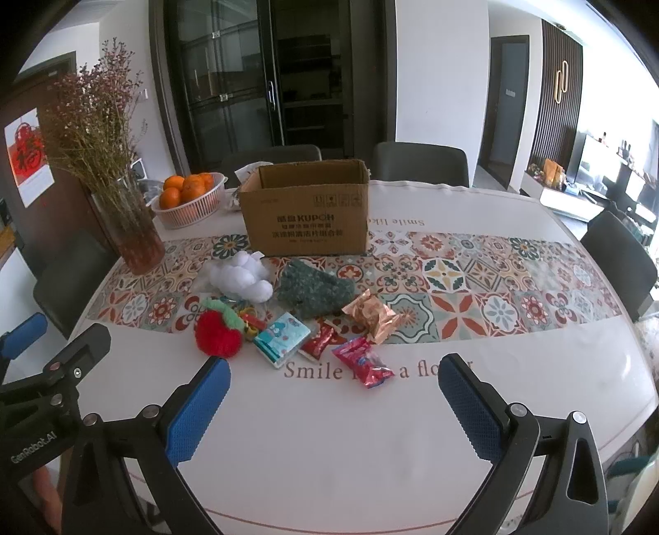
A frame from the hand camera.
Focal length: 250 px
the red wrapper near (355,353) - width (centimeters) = 3.9
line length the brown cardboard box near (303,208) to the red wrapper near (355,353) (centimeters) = 25.9
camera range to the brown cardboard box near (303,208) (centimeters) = 43.0
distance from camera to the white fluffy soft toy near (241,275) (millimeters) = 406
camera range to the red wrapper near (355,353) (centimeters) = 33.1
